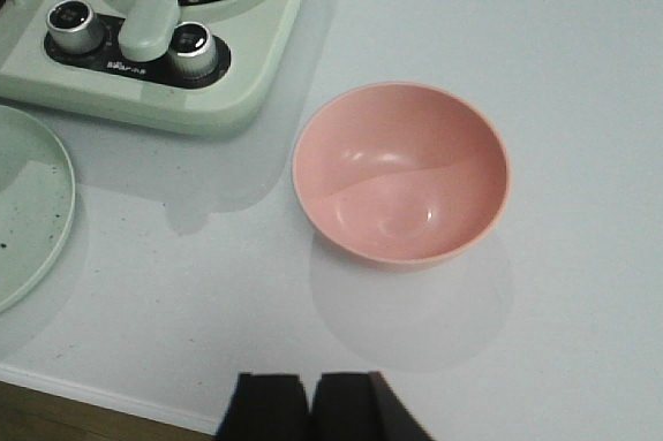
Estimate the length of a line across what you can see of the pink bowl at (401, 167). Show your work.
True size ≈ 13.6 cm
Edge pixels: (306, 126), (496, 220)
Apparent size = √((496 − 306)² + (220 − 126)²) = 212 px
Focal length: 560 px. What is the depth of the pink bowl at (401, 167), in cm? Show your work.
Distance from the camera = focal length × true size / apparent size = 560 × 13.6 / 212 = 35.9 cm
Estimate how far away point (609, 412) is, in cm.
34.3
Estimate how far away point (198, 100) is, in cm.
38.1
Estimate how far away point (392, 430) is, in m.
0.087
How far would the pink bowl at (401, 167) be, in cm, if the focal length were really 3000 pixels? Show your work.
Distance from the camera = focal length × true size / apparent size = 3000 × 13.6 / 212 = 192.5 cm
